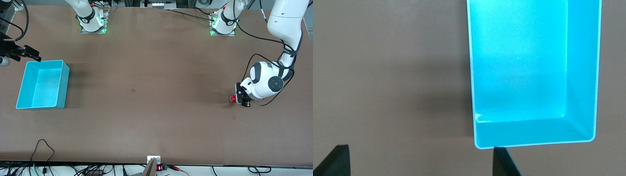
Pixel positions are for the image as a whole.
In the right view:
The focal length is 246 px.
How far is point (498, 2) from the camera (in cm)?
53.2
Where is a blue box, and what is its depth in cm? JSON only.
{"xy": [533, 63], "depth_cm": 55.5}
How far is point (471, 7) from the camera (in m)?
0.54
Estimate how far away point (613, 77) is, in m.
0.56
